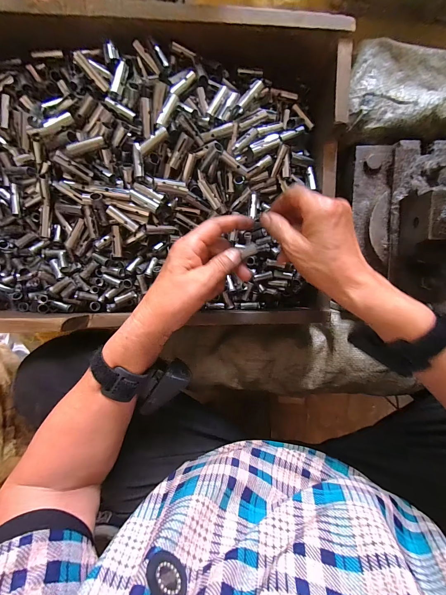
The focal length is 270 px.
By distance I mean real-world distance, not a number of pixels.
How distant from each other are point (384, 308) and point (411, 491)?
1.014ft

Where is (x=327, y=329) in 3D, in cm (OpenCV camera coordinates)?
(15.1, 4.6, 38.5)

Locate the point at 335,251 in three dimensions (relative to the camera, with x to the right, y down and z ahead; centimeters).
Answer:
(10.1, -4.1, 23.9)

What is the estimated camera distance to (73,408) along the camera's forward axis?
10.39 inches

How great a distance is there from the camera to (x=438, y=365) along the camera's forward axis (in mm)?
233

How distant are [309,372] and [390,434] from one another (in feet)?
0.535

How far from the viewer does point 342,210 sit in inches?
9.55

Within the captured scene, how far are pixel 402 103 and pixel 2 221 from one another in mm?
515

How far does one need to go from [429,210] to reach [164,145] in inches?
11.44

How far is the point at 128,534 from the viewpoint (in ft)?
0.816

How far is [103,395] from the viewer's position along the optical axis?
0.265 meters

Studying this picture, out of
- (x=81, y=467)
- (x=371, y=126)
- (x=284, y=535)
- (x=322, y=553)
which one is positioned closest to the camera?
(x=322, y=553)

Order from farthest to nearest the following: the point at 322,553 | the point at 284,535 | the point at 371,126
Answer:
the point at 371,126
the point at 284,535
the point at 322,553

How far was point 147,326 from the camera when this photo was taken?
0.803 ft

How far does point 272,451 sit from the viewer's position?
332mm

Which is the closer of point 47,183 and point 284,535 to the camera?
point 284,535

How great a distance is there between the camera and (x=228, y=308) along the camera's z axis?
35.6 centimetres

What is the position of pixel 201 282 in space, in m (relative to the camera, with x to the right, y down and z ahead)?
(-0.020, -0.014, 0.245)

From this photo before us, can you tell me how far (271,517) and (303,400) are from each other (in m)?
0.635

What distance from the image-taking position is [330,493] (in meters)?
0.268

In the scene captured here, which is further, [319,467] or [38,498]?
[319,467]

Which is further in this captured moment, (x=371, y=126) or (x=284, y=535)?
(x=371, y=126)

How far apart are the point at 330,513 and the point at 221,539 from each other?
10.1cm
